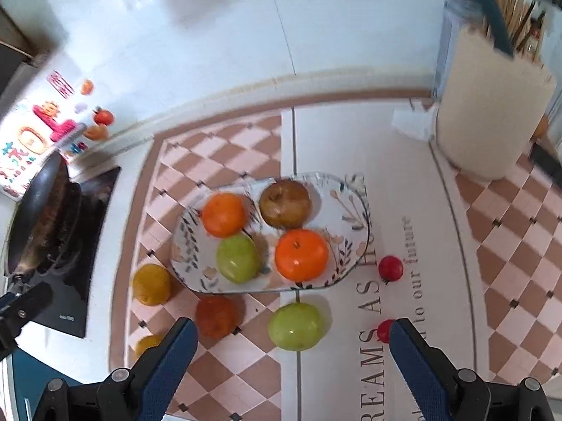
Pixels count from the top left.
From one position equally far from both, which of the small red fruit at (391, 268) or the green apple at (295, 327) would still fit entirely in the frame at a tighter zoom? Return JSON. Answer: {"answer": "the small red fruit"}
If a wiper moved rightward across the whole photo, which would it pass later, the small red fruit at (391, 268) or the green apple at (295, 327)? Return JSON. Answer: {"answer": "the small red fruit"}
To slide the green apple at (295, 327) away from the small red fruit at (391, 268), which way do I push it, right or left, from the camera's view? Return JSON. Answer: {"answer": "left"}
